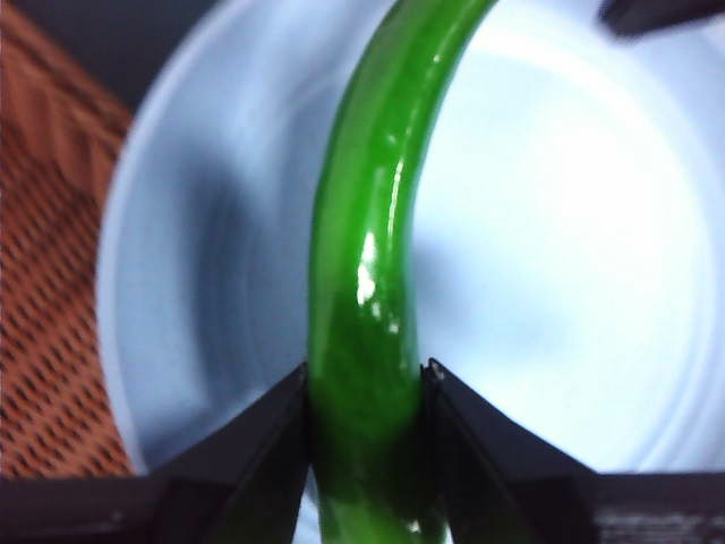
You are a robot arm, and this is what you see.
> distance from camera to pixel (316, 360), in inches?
The camera is 4.4 in from pixel (316, 360).
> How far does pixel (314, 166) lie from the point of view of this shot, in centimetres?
About 19.7 cm.
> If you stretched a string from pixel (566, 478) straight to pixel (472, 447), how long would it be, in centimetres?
3.1 cm or so.
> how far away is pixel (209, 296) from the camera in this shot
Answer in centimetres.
It's 17.4 cm away.
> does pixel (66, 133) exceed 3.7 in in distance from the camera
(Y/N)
Y
